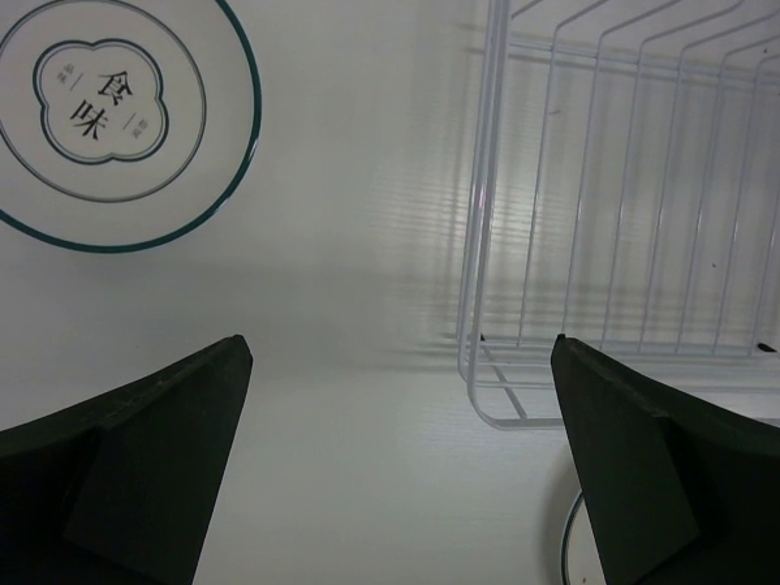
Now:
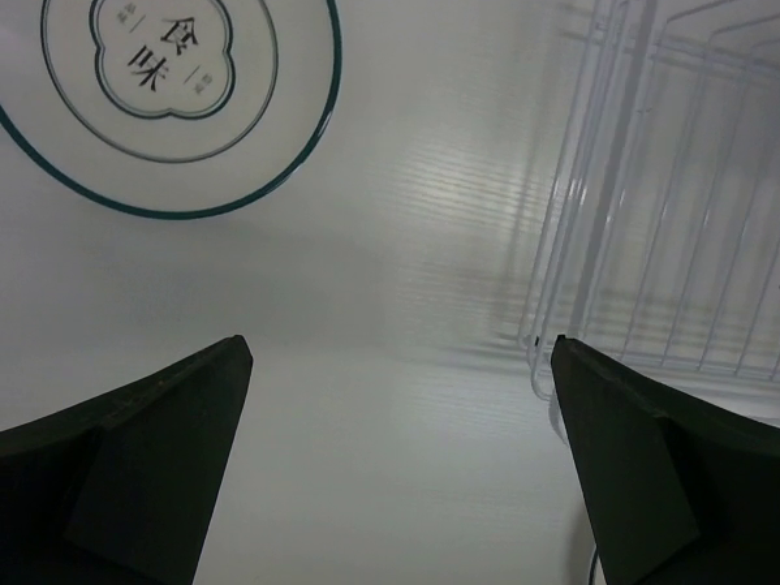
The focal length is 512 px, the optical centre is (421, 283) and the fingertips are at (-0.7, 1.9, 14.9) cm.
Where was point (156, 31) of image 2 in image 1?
[94, 87]
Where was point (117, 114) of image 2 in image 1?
[65, 162]
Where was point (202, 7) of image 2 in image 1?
[133, 61]
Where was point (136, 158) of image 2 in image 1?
[85, 201]
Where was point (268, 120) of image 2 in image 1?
[202, 154]
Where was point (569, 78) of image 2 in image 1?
[476, 90]
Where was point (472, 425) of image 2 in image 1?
[428, 425]
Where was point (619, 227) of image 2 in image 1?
[542, 222]
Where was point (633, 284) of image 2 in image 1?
[565, 275]
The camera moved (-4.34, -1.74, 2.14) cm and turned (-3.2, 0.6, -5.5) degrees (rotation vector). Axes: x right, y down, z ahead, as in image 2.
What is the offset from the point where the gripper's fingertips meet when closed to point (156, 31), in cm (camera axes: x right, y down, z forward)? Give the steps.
In image 1: (94, 87)
Lens distortion: small
With the camera's turn undone = (94, 87) rotated by (3.2, -0.6, 5.5) degrees = (100, 20)
Shift in x = 100 - 156 = -56 px
Pixels from centre = 100 - 421 = -321 px
Depth = (focal length · move right - pixels from centre · move ahead) / shift = (512 · (-4.34) - (-321) · 2.14) / (-56) = (-2222.08 - (-686.94)) / (-56) = -1535.14 / (-56) = 27.4 cm
Right of the camera ≈ -14.4 cm
Down from the camera ≈ -13.6 cm
From the fingertips = (right, down, depth) - fingertips = (-14.4, -13.6, 27.4) - (-0.7, 1.9, 14.9) = (-13.7, -15.5, 12.5) cm
Between the fingers? no
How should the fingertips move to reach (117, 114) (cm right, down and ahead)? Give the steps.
In image 1: (65, 162)
Lens distortion: small
With the camera's turn undone = (65, 162) rotated by (3.2, -0.6, 5.5) degrees = (66, 95)
Shift in x = 66 - 117 = -51 px
Pixels from centre = 66 - 421 = -355 px
Depth = (focal length · move right - pixels from centre · move ahead) / shift = (512 · (-4.34) - (-355) · 2.14) / (-51) = (-2222.08 - (-759.7)) / (-51) = -1462.38 / (-51) = 28.7 cm
Right of the camera ≈ -17.3 cm
Down from the camera ≈ -9.6 cm
From the fingertips = (right, down, depth) - fingertips = (-17.3, -9.6, 28.7) - (-0.7, 1.9, 14.9) = (-16.6, -11.5, 13.8) cm
Between the fingers? no
